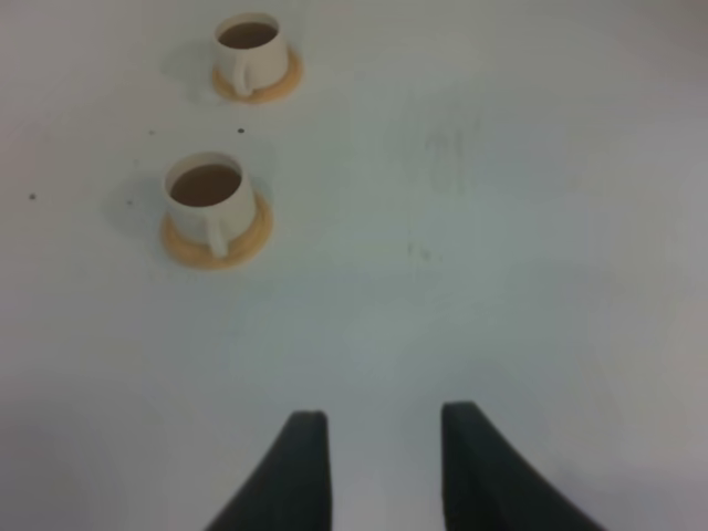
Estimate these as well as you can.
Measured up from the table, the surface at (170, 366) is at 0.0 cm.
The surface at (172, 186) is 4.6 cm above the table.
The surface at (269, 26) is 4.4 cm above the table.
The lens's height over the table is 37.0 cm.
